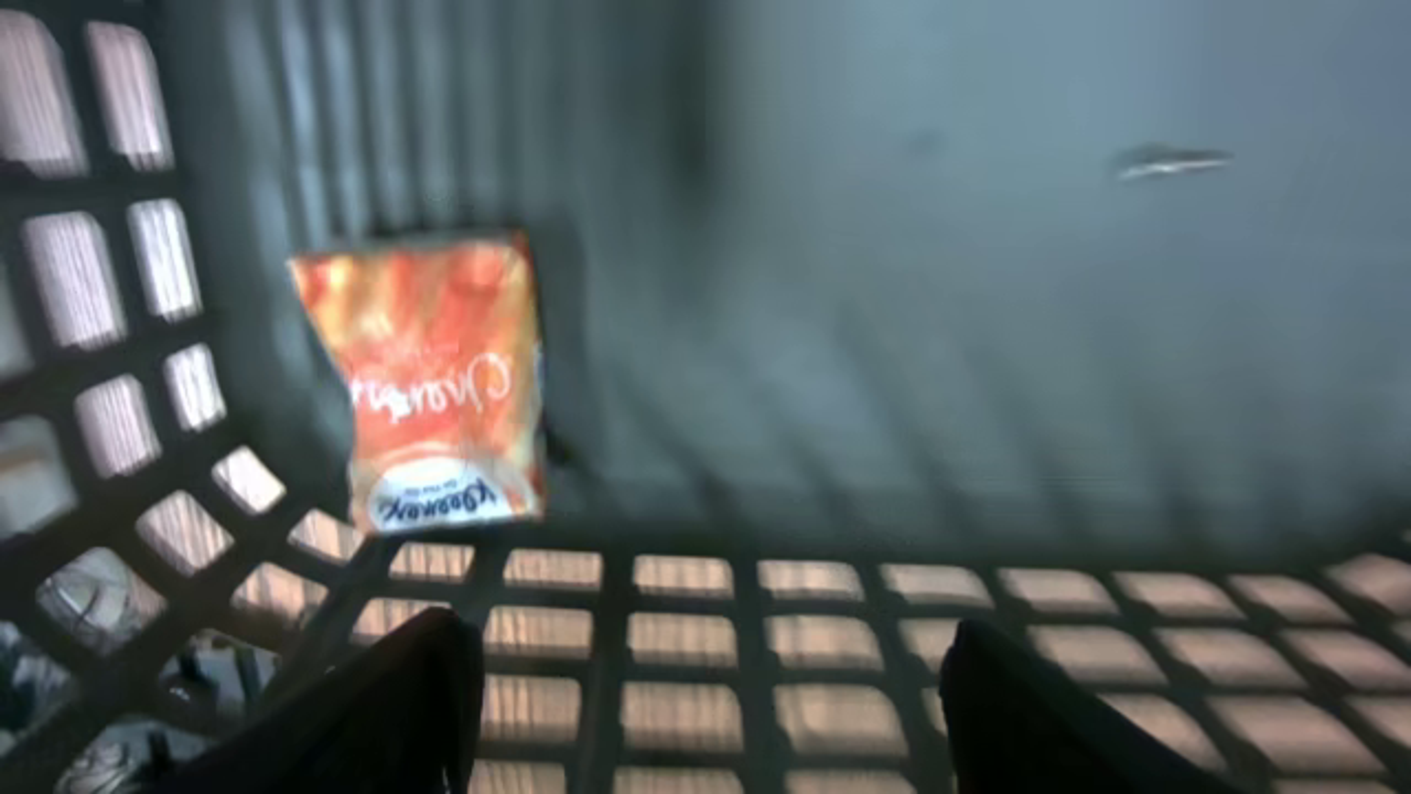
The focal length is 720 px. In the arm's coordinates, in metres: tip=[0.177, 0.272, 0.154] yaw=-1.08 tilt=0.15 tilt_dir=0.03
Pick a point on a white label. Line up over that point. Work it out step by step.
White label: pixel (433, 492)
Spot straight below the gripper: (676, 372)
Error right in the picture ≈ -0.066 m
Error up in the picture ≈ -0.025 m
Picture right, in the arm's axes = (cos(yaw), sin(yaw)) = (cos(-1.08), sin(-1.08)) = (0.471, -0.882)
Picture up, in the arm's axes = (-sin(yaw), cos(yaw)) = (0.882, 0.471)
Move = error right · picture right + error up · picture up = -0.066 · (0.471, -0.882) + (-0.025) · (0.882, 0.471) = (-0.053, 0.046) m
New position = tip + move = (0.177, 0.272) + (-0.053, 0.046) = (0.124, 0.318) m
Length of the move = √((-0.053)² + 0.046²) = 0.070 m
Lined up before the move (within 0.02 m)? 0.070 ≥ 0.02, so no
